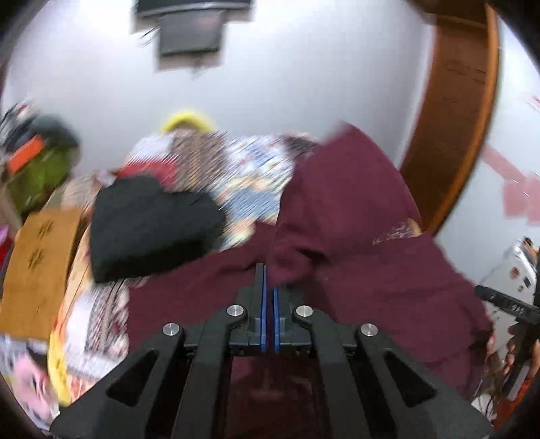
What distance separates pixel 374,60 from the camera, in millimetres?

Approx. 1157 mm.

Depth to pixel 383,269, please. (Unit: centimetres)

Approx. 32.9 cm.

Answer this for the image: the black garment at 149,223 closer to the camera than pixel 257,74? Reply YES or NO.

YES.

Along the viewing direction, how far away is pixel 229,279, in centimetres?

Approx. 30.0 cm.

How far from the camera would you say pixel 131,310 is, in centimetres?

Approx. 22.9 cm.

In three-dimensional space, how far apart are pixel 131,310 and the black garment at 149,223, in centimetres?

Approx. 13.5 cm.

